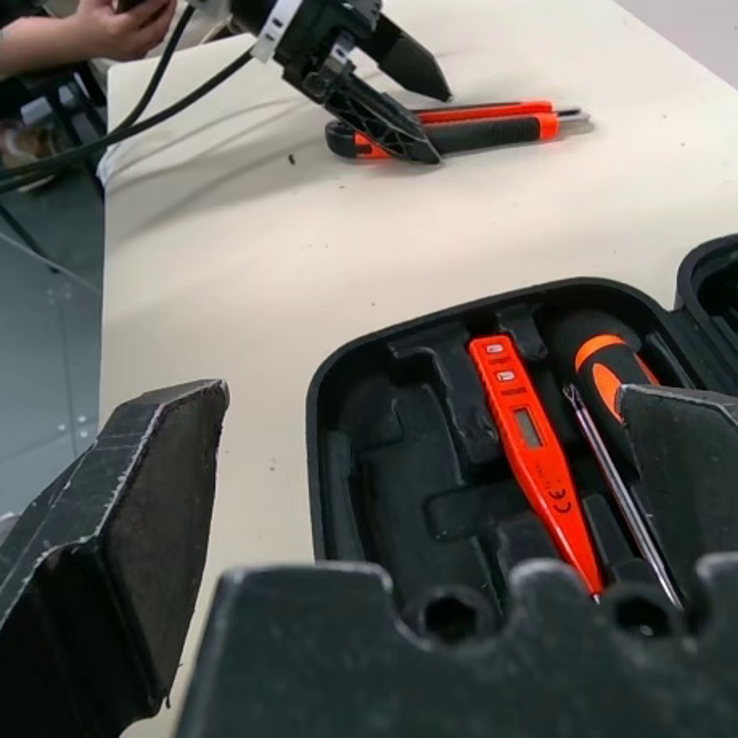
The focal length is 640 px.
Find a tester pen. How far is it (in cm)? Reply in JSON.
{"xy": [531, 451], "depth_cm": 21.4}
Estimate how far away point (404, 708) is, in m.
0.04
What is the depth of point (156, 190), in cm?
39.7
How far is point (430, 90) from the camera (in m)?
0.38
